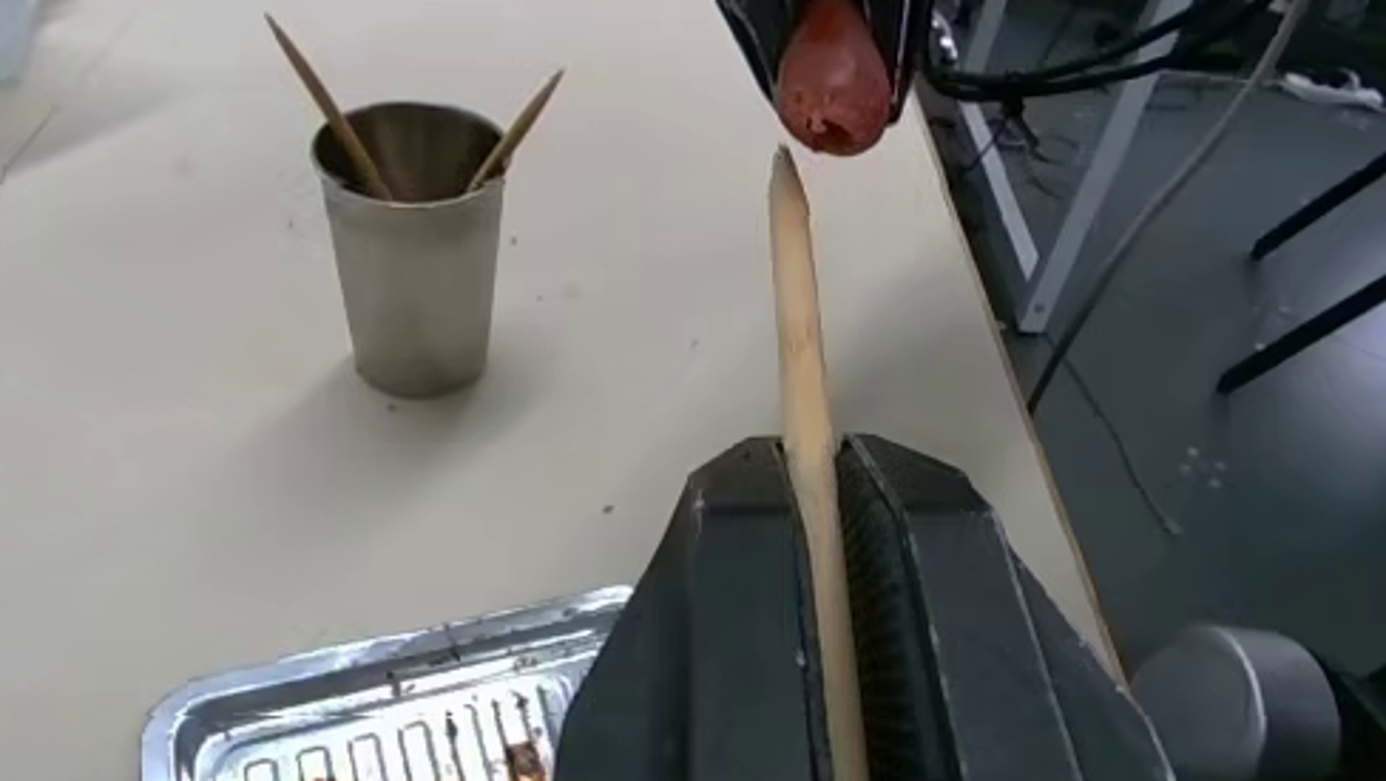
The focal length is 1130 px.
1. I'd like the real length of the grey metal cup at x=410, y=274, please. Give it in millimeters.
About 98 mm.
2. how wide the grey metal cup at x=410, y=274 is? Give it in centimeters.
About 5.1 cm.
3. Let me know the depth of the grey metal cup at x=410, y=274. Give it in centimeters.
About 35.4 cm.
